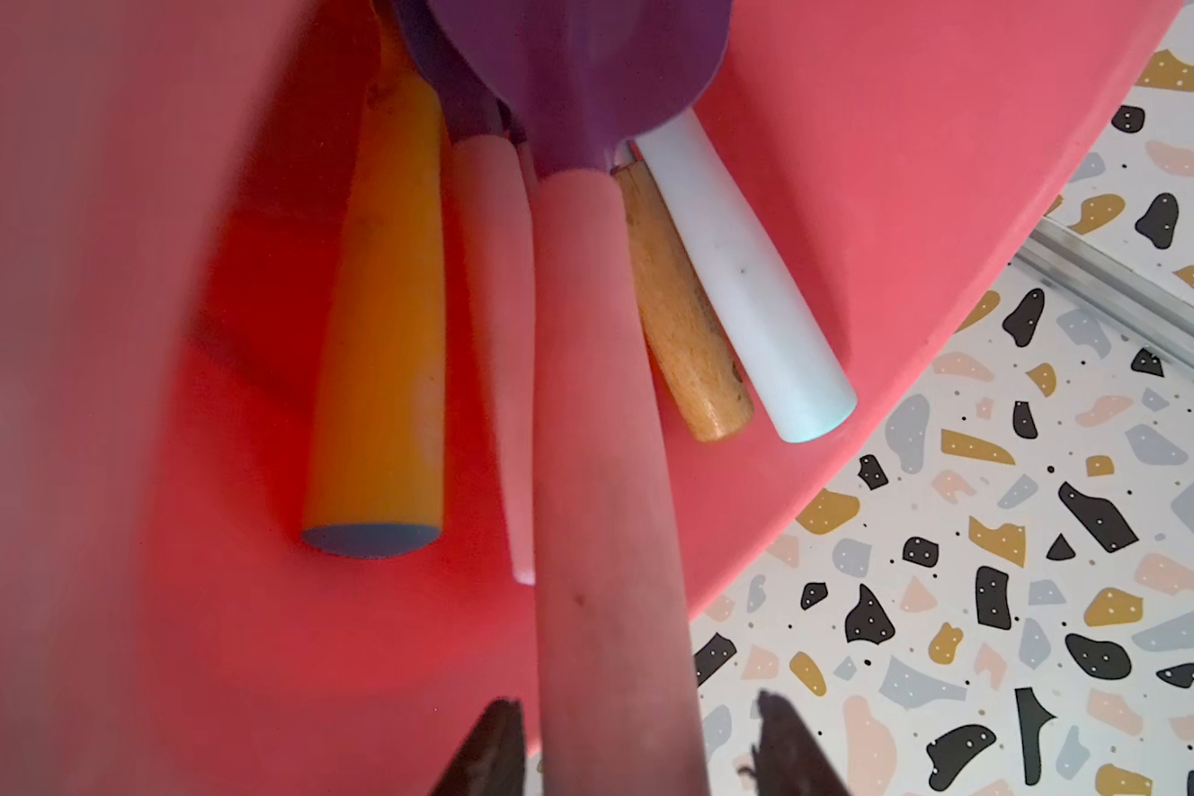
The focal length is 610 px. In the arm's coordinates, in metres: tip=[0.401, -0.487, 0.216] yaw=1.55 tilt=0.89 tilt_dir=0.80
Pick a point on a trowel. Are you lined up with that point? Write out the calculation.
Trowel: pixel (601, 533)
Spot straight below the gripper: (447, 471)
Offset right in the picture: about 0.012 m
Offset up in the picture: about 0.015 m (as if seen from straight overhead; perspective puts the point's pixel below the landing spot)
Picture right, in the arm's axes = (cos(yaw), sin(yaw)) = (cos(1.55), sin(1.55)) = (0.021, 1.000)
Picture up, in the arm's axes = (-sin(yaw), cos(yaw)) = (-1.000, 0.021)
Move = offset right * picture right + offset up * picture up = 0.012 * (0.021, 1.000) + 0.015 * (-1.000, 0.021) = (-0.015, 0.012) m
Target = tip + move = (0.401, -0.487) + (-0.015, 0.012) = (0.386, -0.475) m
Distance to move = sqrt((-0.015)^2 + 0.012^2) = 0.019 m
Lined up (within 0.02 m)? 0.019 < 0.02, so yes
